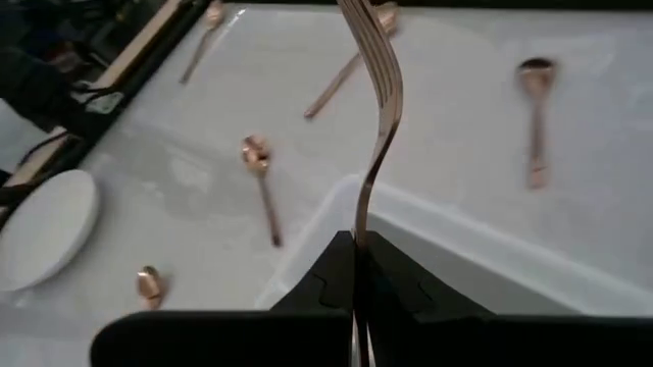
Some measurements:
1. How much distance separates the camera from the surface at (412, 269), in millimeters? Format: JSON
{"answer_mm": 76}
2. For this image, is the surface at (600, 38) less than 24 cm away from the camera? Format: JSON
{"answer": false}
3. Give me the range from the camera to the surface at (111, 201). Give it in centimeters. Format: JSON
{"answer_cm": 51.4}
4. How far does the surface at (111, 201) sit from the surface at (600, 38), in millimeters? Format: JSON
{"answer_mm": 673}
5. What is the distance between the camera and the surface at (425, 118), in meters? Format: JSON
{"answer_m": 0.375}
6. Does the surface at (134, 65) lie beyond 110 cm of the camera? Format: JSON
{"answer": false}
